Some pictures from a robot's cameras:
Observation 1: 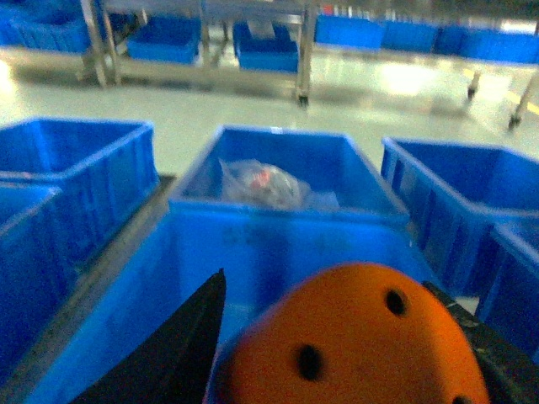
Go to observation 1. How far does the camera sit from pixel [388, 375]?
62 mm.
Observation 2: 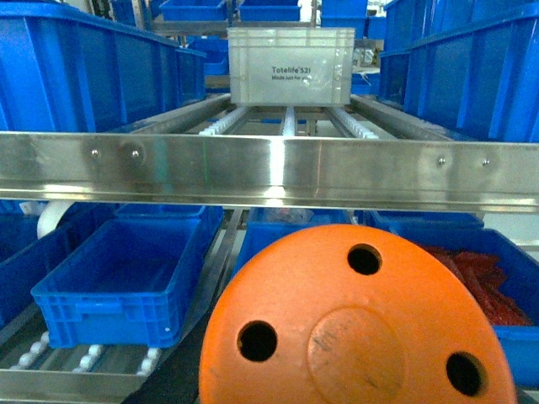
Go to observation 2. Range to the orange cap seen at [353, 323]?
75 mm.
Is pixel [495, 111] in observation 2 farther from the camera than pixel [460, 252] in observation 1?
No.
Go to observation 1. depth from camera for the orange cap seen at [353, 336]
65 mm.
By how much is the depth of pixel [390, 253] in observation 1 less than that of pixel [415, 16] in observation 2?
440 mm.
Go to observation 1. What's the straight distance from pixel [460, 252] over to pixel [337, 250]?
215 mm.
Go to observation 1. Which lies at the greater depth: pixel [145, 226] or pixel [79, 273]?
Pixel [145, 226].
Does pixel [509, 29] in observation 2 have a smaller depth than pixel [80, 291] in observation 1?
Yes.
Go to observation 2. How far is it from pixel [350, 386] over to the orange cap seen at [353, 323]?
13 mm.
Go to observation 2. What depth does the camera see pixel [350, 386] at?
69 mm.
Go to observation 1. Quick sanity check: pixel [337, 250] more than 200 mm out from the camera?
Yes.
